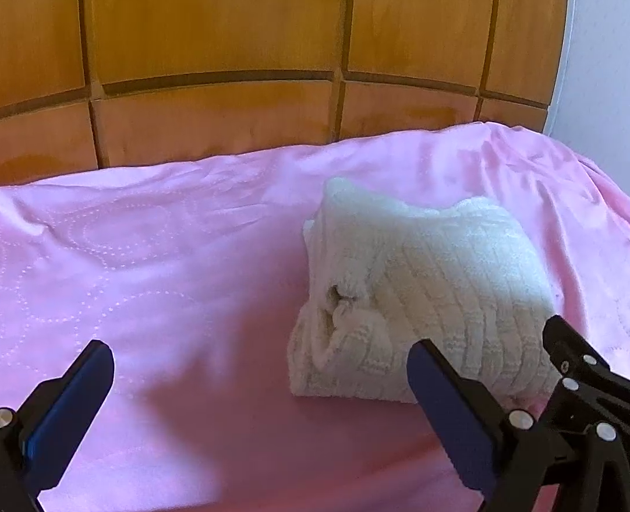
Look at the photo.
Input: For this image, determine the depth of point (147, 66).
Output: 404mm.
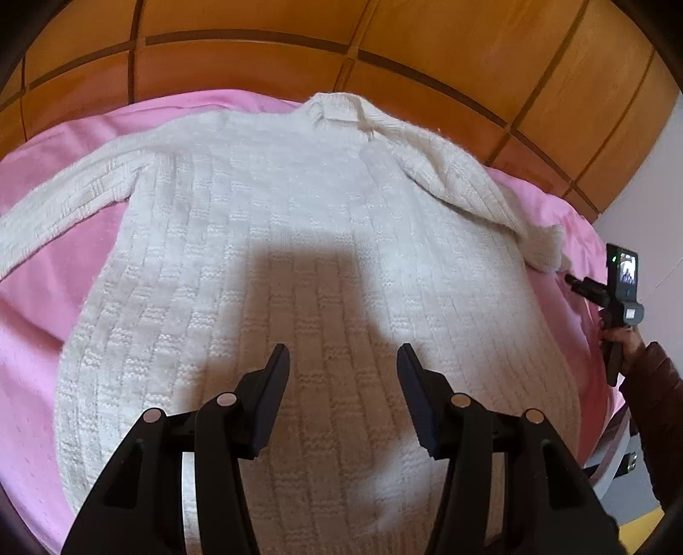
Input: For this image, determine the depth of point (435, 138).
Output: 240mm.
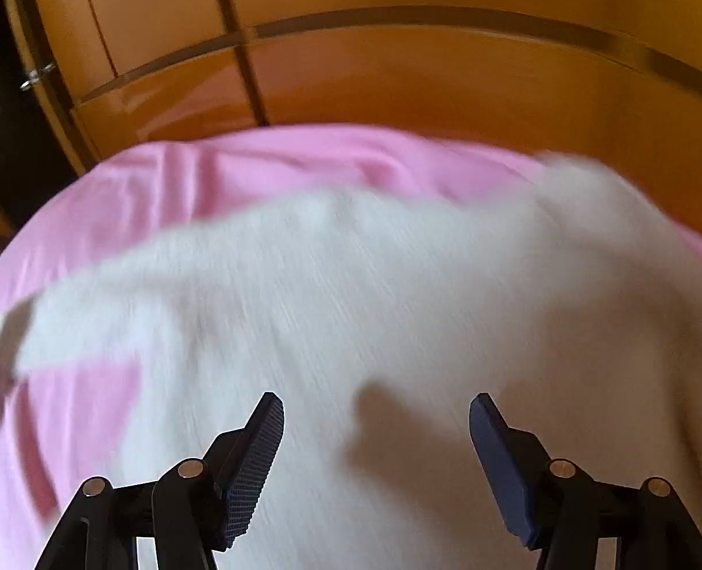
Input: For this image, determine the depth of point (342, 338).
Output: 219mm.
